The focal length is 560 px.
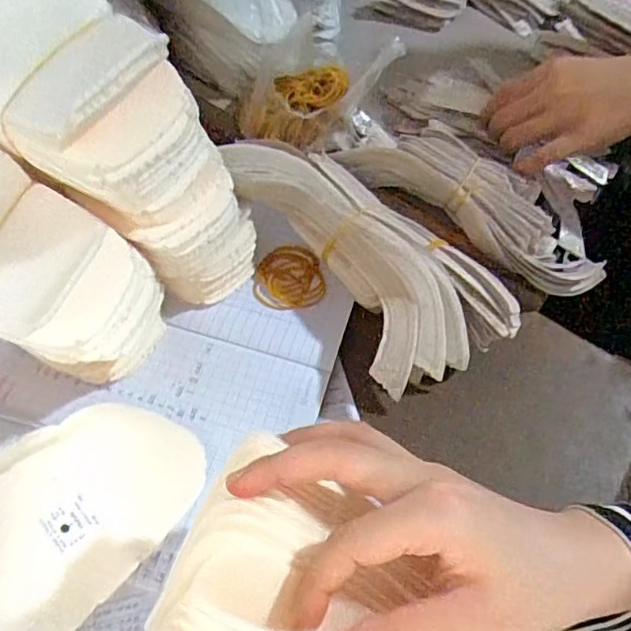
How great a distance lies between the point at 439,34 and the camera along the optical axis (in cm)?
69.6

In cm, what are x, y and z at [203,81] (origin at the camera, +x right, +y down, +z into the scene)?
(-11.4, -23.8, 56.5)

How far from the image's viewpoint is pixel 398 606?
0.734 feet

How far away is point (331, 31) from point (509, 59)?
25.6cm

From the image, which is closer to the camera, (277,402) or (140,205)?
(140,205)

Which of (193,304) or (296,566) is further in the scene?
(193,304)

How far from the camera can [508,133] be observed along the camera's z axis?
0.486m

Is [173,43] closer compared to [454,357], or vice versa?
[454,357]

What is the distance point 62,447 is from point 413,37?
0.613 m

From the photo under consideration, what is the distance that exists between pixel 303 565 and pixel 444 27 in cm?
67.3

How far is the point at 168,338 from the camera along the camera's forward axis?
0.418m

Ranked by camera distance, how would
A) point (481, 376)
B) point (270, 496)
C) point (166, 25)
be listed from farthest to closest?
point (166, 25) → point (481, 376) → point (270, 496)

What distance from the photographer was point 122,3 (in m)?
0.504

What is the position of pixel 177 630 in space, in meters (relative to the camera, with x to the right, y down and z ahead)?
(-0.050, 0.115, 0.202)

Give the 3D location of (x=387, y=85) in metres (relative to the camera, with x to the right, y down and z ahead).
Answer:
(0.079, -0.252, 0.607)

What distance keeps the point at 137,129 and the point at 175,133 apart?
2.3cm

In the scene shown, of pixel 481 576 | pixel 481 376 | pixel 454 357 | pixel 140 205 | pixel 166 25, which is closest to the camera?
pixel 481 576

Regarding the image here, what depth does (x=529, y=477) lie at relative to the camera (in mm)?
399

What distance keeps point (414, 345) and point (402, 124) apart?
282 mm

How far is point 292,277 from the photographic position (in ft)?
1.506

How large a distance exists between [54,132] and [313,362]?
233mm

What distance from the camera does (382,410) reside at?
0.413 metres

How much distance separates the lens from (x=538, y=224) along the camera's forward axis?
457 millimetres
